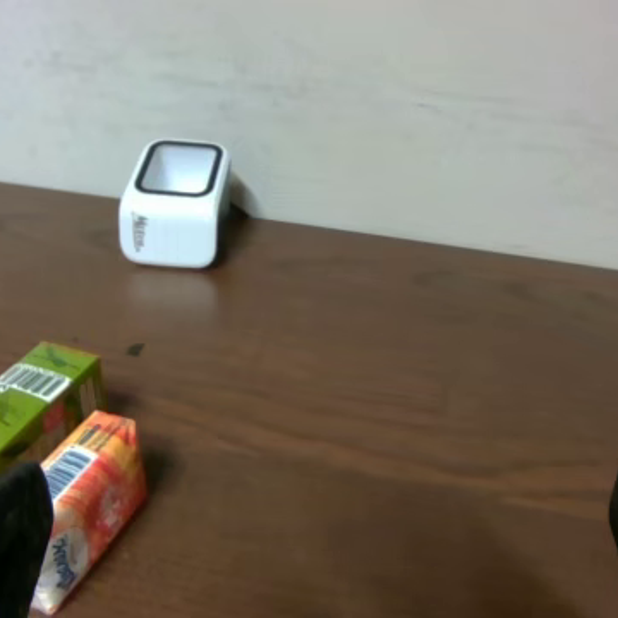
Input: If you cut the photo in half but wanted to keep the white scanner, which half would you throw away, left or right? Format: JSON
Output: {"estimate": "right"}
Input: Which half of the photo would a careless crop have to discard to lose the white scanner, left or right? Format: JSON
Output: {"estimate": "left"}
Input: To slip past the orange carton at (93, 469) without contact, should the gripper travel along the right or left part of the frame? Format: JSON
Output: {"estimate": "right"}
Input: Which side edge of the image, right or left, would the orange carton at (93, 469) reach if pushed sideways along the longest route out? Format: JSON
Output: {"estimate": "right"}
